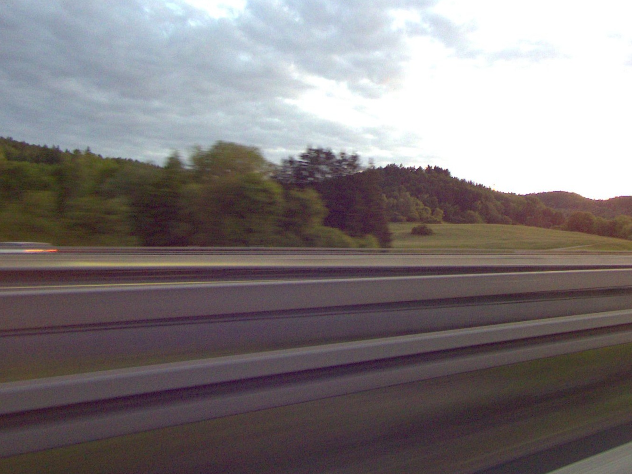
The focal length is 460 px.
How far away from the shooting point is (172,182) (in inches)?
2669

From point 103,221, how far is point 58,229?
434 centimetres

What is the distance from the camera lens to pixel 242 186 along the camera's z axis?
185ft

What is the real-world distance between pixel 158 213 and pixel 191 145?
16.3 meters

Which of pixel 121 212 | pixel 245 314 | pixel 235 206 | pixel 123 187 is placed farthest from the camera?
pixel 123 187

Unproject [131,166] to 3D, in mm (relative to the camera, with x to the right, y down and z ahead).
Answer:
(-28263, -10349, 72171)

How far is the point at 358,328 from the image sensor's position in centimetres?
814

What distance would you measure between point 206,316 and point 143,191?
241 feet

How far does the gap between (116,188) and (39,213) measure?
78.4 feet

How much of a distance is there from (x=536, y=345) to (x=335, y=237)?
57705 mm

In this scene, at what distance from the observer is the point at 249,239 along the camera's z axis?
55828 millimetres

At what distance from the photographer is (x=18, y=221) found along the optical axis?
4623 centimetres

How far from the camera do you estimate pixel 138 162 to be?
241ft

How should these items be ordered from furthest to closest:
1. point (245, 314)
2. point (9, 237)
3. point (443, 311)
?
point (9, 237)
point (443, 311)
point (245, 314)

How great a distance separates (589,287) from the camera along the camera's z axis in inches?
188

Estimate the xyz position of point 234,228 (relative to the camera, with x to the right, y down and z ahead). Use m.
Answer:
(-9.58, -0.99, 55.07)

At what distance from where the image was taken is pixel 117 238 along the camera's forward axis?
50.6 meters

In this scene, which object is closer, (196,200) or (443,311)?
(443,311)

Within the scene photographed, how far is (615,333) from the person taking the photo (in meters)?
4.61

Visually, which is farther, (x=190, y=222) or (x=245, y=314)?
(x=190, y=222)

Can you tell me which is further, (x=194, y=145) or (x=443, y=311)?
(x=194, y=145)

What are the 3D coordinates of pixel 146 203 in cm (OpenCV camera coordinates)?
(-2416, -465, 6718)

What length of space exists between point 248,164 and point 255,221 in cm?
2012
